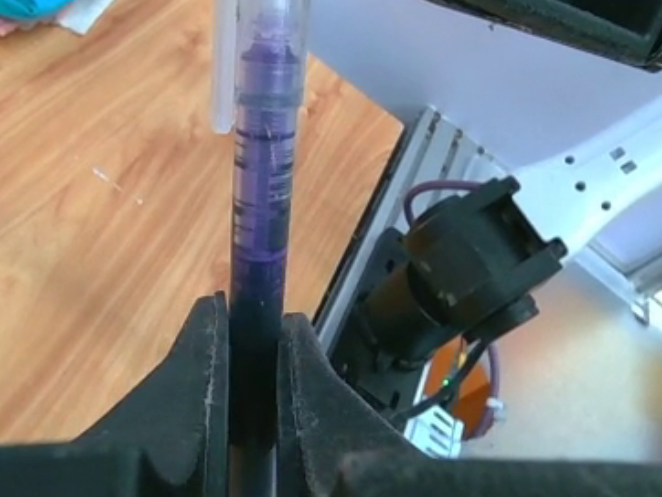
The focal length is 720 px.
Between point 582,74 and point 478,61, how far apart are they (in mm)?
98

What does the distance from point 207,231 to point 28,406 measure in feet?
0.60

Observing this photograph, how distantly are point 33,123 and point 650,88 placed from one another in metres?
0.56

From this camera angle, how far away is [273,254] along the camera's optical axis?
0.383 ft

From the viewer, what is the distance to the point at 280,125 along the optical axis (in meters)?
0.11

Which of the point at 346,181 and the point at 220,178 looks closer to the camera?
the point at 220,178

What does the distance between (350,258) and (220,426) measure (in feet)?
1.63

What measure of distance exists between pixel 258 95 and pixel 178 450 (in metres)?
0.05

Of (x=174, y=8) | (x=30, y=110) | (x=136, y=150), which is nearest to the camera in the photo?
(x=30, y=110)

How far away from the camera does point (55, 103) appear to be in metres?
0.48

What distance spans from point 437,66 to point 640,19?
635 millimetres

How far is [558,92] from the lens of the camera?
0.72 meters

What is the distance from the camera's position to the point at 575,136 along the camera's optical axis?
0.75 meters

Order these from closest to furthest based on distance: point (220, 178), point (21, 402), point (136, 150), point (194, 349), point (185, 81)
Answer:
1. point (194, 349)
2. point (21, 402)
3. point (136, 150)
4. point (220, 178)
5. point (185, 81)

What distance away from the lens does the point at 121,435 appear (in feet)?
0.26

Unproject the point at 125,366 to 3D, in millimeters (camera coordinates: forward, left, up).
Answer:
(407, 120, -69)

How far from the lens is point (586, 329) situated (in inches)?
27.76

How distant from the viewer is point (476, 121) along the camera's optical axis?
2.514ft

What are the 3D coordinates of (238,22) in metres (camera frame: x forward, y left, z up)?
(0.102, 0.014, 0.033)

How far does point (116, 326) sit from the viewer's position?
0.42 m

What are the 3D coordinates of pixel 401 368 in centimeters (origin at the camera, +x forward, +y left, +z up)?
(51.4, -4.8, -8.4)

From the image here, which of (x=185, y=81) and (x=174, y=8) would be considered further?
(x=174, y=8)

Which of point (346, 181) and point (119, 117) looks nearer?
point (119, 117)
